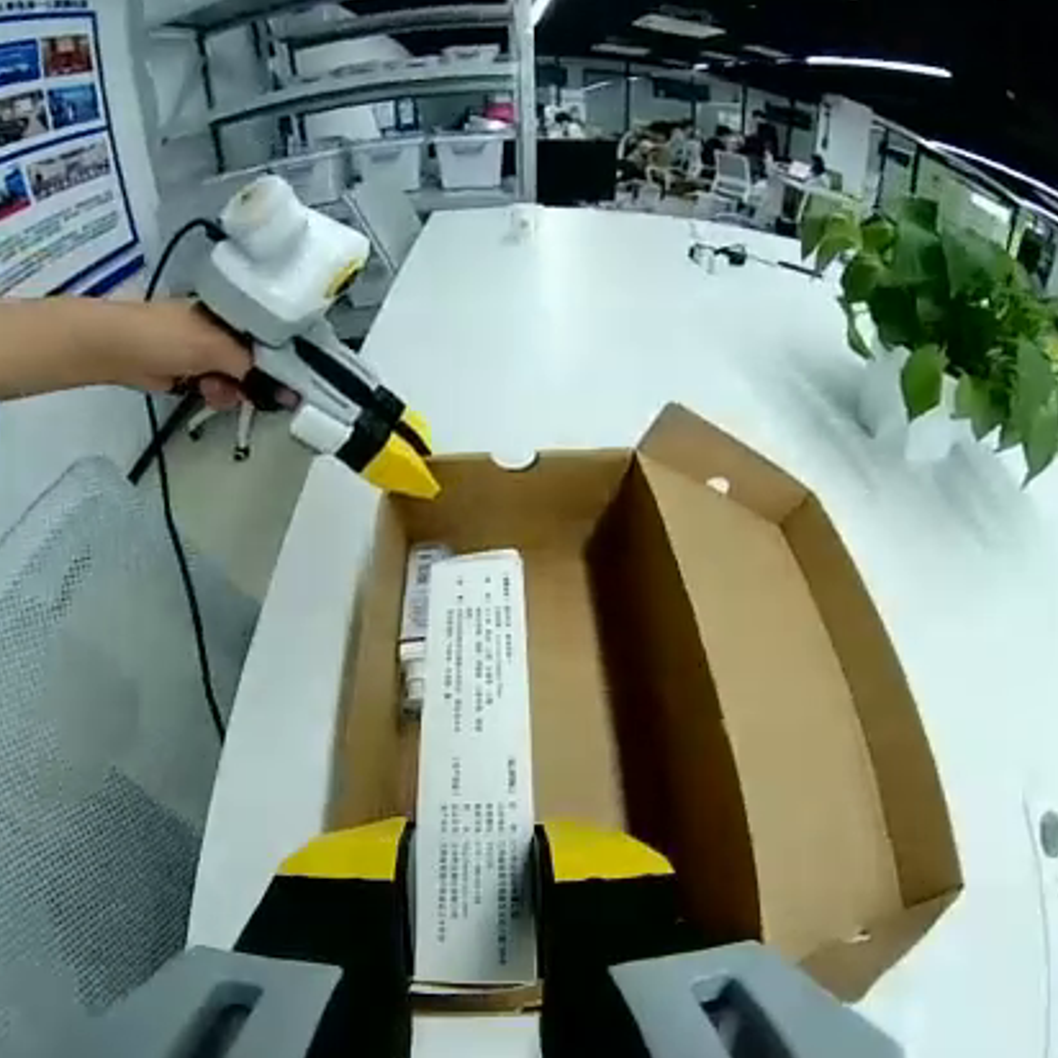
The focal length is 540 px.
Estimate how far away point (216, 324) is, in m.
0.236
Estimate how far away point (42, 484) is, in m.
1.210
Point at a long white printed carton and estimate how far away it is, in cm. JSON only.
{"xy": [473, 763], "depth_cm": 12.2}
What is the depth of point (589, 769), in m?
0.282
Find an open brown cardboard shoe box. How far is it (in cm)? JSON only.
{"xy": [679, 674], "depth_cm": 25.0}
